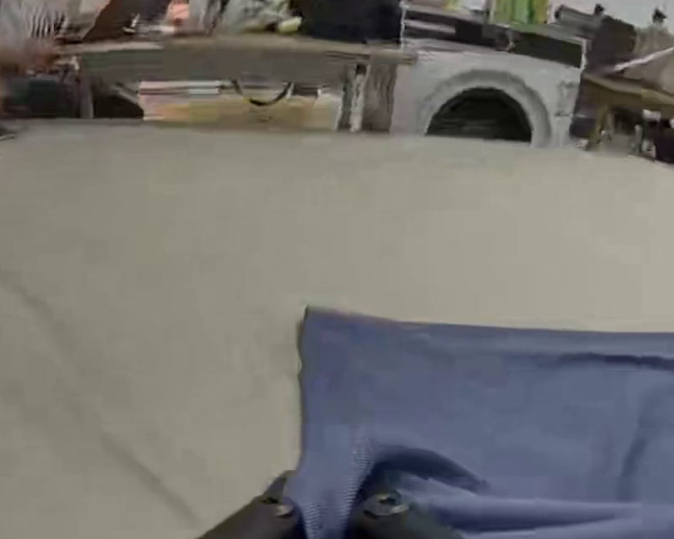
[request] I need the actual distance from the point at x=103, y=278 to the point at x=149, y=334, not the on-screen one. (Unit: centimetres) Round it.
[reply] I'd say 10 centimetres.
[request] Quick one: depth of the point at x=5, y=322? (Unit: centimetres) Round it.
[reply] Around 32 centimetres.
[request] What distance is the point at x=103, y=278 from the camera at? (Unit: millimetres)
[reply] That's 400 millimetres.
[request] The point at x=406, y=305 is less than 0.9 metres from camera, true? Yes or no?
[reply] Yes.
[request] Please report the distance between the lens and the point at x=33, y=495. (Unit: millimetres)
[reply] Estimated at 211 millimetres.
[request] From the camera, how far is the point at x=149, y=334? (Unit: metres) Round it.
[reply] 0.34 metres or so.
